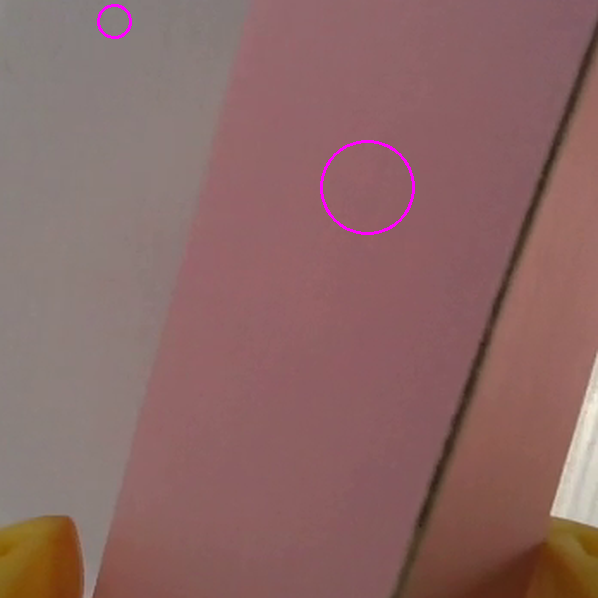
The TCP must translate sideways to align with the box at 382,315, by 0.007m to the right.
